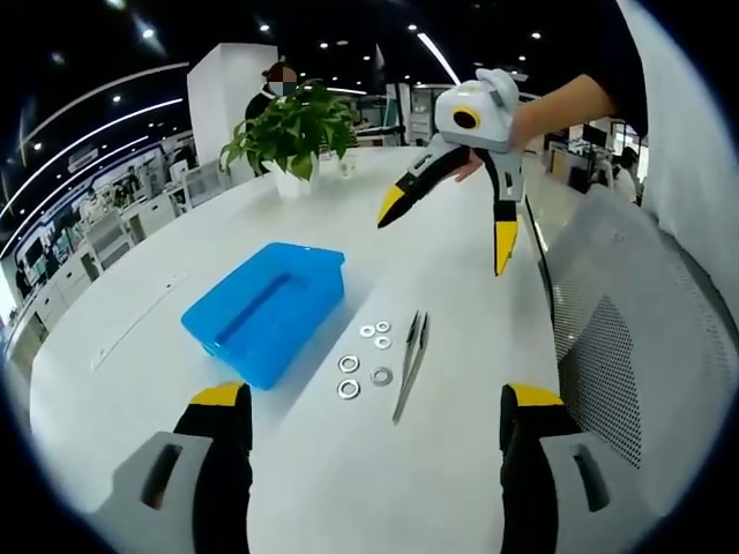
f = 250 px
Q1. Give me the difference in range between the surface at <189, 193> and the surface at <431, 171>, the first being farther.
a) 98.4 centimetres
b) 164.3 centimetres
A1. b

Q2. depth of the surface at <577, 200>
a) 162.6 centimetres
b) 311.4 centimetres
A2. b

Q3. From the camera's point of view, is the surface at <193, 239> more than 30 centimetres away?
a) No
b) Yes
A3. b

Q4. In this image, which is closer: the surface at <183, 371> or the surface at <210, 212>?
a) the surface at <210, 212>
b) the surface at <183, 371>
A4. b

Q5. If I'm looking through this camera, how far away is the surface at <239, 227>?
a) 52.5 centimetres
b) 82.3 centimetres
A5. a

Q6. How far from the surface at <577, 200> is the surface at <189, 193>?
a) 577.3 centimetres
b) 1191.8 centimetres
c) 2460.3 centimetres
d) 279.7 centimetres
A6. a

